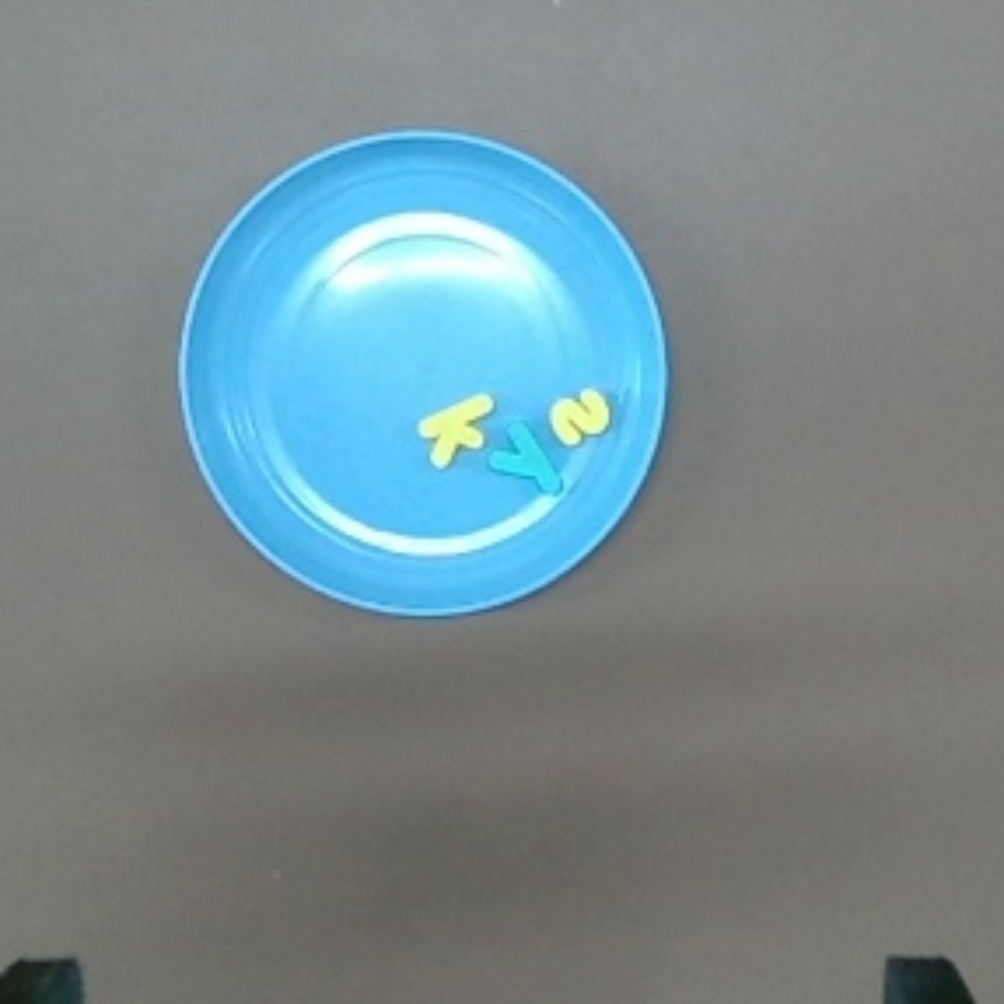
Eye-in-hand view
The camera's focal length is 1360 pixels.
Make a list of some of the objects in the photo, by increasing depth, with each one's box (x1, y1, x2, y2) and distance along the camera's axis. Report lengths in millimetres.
- yellow letter: [549, 388, 612, 448]; 570 mm
- yellow letter: [416, 392, 497, 469]; 570 mm
- blue letter: [486, 420, 563, 497]; 572 mm
- blue plate: [182, 133, 668, 616]; 572 mm

